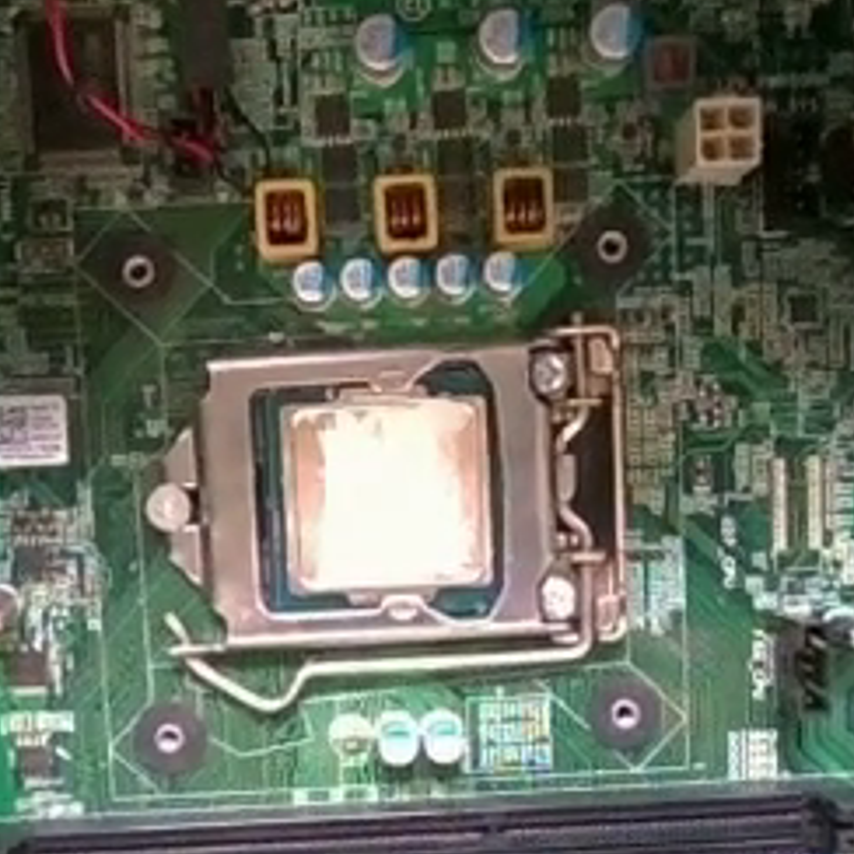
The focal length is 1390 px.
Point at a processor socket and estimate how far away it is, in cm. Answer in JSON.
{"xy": [362, 502], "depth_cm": 21.9}
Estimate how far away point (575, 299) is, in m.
0.220
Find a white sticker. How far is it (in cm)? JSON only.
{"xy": [26, 428], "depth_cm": 22.3}
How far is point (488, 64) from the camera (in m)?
0.213
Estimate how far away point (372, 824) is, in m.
0.227
